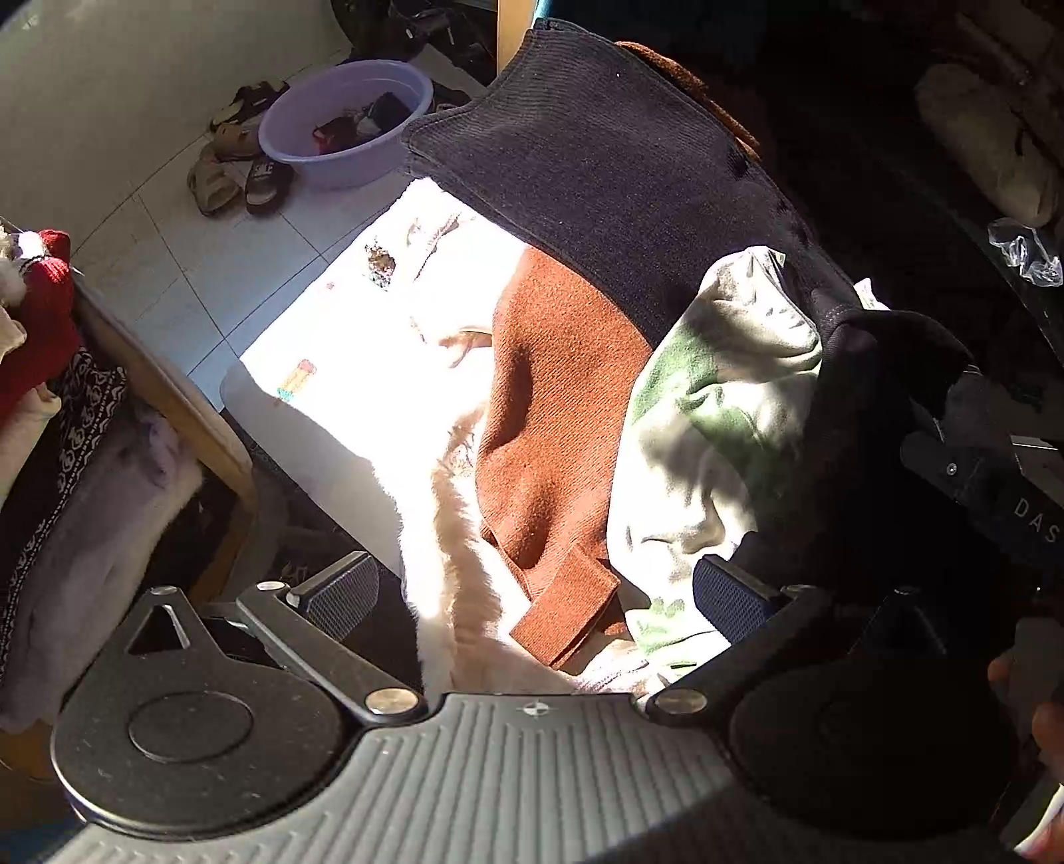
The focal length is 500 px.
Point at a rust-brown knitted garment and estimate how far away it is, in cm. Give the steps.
Pixel: (559, 426)
Edges: (480, 449), (612, 469)
Size in pixels = √((612 - 480)² + (469 - 449)²) = 134 px
Actual size ≈ 9.0 cm
Depth = focal length × actual size / size in pixels = 500 × 9.0 / 134 = 33.6 cm
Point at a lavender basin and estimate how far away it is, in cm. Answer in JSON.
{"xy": [346, 120], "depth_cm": 111.1}
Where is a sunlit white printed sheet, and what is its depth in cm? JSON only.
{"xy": [346, 333], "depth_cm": 43.7}
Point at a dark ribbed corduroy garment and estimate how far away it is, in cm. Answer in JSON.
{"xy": [599, 173], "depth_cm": 30.8}
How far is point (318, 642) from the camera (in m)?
0.07
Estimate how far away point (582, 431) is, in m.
0.31
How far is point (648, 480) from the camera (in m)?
0.28
